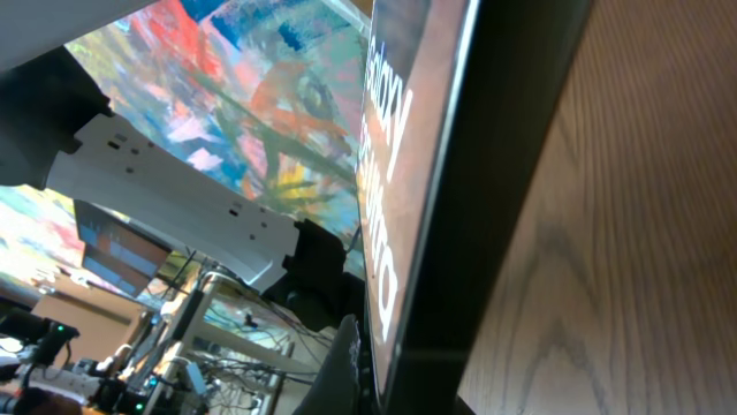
the point at (635, 262) camera range:
266 millimetres.
distance from camera to the point at (150, 153):
314 millimetres.
the point at (245, 247) vs the point at (164, 384) farther:
The point at (164, 384).
range delta the point at (214, 97) minus the point at (238, 24):
207 millimetres.
the point at (735, 182) depth:
241 millimetres.
straight-line distance the point at (150, 153) to the point at (635, 262):
388 millimetres.
